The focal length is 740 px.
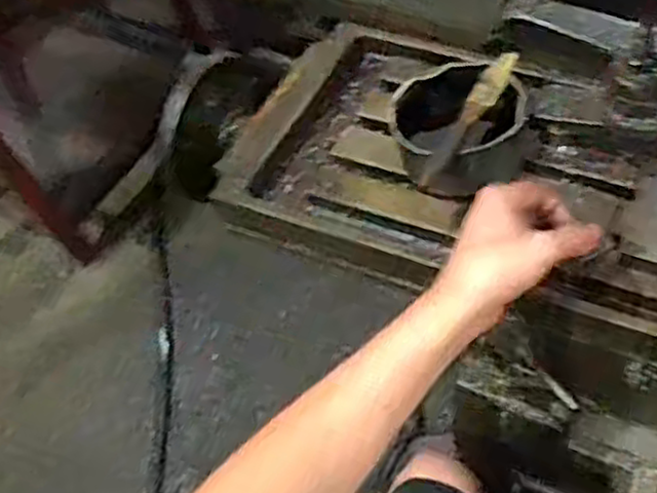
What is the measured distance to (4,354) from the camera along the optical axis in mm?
1769

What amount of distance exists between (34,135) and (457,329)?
6.372ft

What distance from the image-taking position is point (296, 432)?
1.349 ft

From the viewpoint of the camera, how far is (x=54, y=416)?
1.700m

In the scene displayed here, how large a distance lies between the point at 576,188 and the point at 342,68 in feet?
0.891

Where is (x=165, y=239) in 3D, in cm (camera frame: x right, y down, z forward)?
(-35.7, -2.3, 184.2)

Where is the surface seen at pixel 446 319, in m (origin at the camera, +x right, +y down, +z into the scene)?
(0.070, 0.042, 0.432)

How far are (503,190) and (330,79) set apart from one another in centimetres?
29.5

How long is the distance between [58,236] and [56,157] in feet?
1.297

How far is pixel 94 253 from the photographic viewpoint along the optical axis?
6.114ft

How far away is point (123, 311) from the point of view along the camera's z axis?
1.809 metres

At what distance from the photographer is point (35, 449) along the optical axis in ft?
5.442

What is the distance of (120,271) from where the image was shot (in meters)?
1.837

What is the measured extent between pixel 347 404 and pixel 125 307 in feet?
4.801

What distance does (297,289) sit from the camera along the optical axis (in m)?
1.573

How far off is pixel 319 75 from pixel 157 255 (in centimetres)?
120.7

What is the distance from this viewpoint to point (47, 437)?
5.504 feet

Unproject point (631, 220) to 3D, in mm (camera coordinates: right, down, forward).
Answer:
(240, -20, 551)
